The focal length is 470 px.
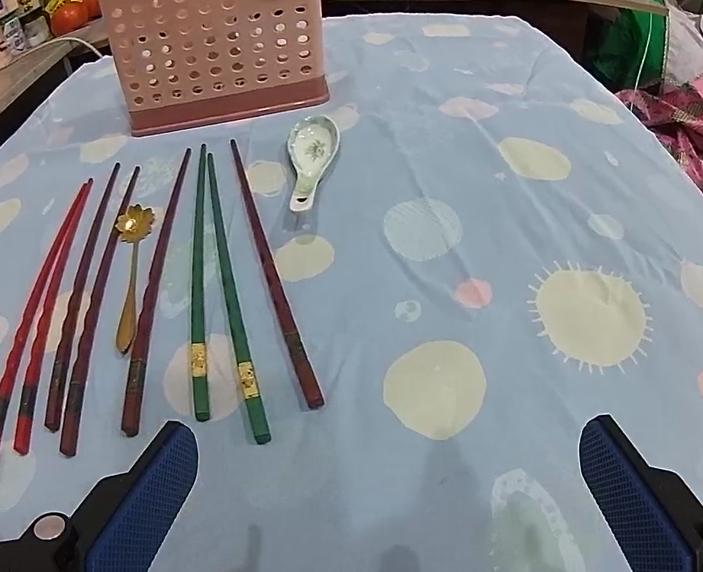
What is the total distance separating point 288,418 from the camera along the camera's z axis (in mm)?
200

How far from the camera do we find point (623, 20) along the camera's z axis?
760 mm

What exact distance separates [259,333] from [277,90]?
24.3 cm

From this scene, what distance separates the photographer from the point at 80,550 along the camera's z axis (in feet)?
0.209

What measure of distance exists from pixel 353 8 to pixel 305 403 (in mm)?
718

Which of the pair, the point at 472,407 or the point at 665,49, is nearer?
the point at 472,407

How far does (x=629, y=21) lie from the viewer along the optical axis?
75.3 cm

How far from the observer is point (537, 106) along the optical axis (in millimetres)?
368

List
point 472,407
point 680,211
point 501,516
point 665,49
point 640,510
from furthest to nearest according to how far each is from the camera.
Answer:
1. point 665,49
2. point 680,211
3. point 472,407
4. point 501,516
5. point 640,510

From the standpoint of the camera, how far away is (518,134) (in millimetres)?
336

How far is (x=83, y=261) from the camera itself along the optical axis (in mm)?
280

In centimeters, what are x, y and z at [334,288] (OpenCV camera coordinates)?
(-0.9, 0.1, 24.7)

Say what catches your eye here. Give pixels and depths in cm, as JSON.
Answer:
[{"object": "pink basket", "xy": [217, 40], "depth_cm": 33.7}, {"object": "white spoon", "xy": [312, 151], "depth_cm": 33.0}, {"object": "gold spoon", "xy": [133, 269], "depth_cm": 27.3}]

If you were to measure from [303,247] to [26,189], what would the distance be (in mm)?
296

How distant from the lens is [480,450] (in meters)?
0.182

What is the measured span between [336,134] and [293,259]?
0.118 metres

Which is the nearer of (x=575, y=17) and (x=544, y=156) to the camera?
(x=544, y=156)

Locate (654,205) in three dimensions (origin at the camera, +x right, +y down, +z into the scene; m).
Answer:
(0.207, -0.057, 0.274)
